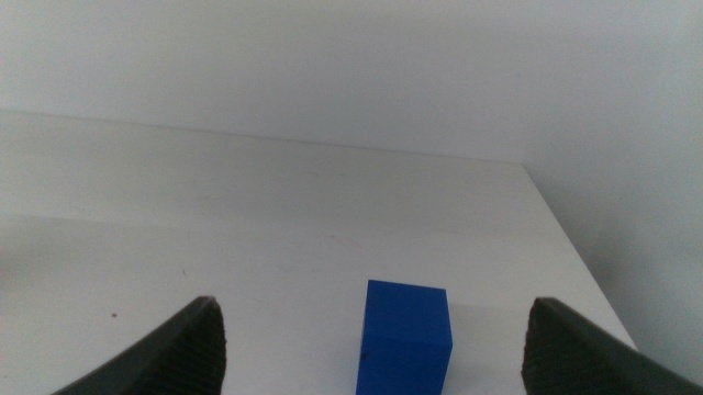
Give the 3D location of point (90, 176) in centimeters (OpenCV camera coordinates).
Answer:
(-26.2, -2.5, 51.5)

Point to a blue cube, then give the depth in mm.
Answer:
(405, 338), 263 mm

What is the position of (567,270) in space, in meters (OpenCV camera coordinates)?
(0.191, 0.060, 0.426)

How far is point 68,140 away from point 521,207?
52.8cm

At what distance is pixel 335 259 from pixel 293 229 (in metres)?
0.058

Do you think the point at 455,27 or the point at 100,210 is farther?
the point at 455,27

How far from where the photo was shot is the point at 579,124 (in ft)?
2.059

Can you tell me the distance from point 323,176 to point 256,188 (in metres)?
0.082

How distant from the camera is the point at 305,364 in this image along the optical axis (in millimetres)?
308

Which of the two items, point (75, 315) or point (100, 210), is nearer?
point (75, 315)

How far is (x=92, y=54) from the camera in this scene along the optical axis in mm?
617

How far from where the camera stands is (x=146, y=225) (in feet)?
1.440

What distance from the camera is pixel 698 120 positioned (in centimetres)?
52.5

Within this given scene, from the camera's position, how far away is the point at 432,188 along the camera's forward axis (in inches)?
22.08

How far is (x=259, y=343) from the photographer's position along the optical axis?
320mm

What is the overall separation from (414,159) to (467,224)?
16.8 centimetres

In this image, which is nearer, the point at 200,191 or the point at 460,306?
the point at 460,306

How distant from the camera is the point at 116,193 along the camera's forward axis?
1.592ft
